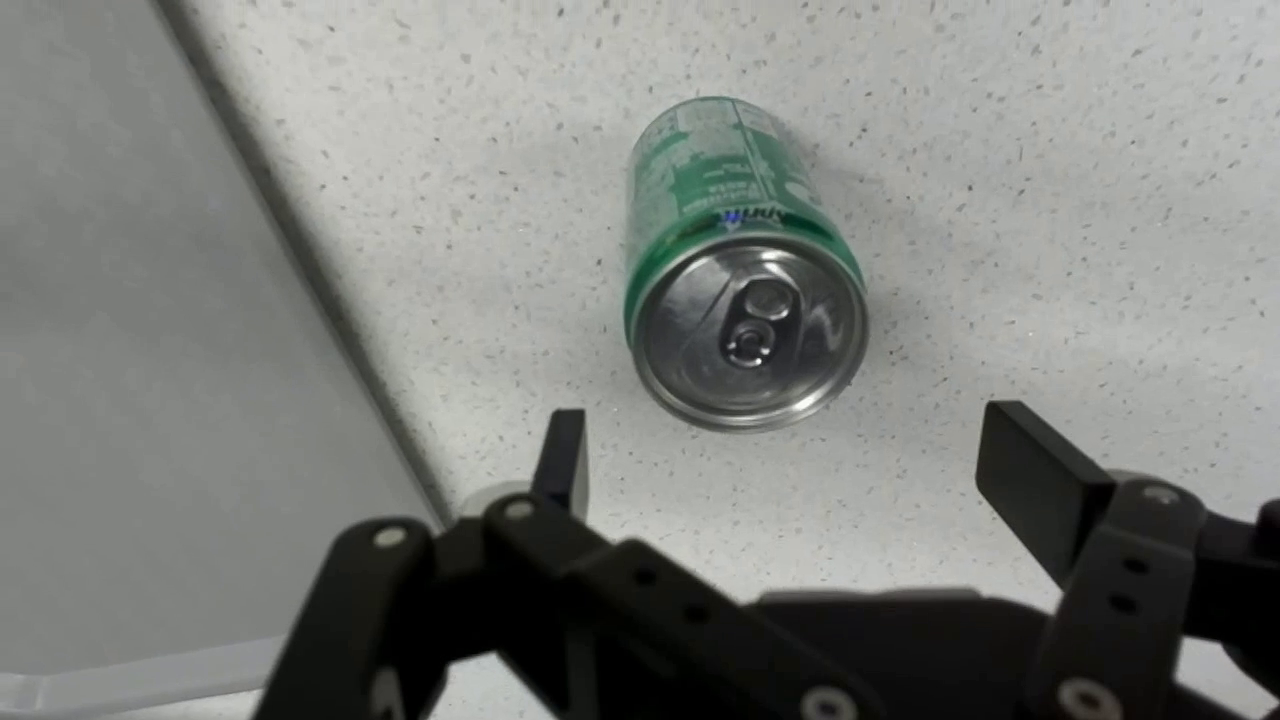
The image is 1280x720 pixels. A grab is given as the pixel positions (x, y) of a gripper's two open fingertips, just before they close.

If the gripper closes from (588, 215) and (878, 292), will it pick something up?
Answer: Yes

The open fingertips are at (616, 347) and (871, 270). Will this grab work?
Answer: Yes

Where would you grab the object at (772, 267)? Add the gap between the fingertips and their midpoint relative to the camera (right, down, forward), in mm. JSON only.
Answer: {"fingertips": [[590, 315], [879, 231]], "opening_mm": 77, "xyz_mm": [22, -20, 188]}

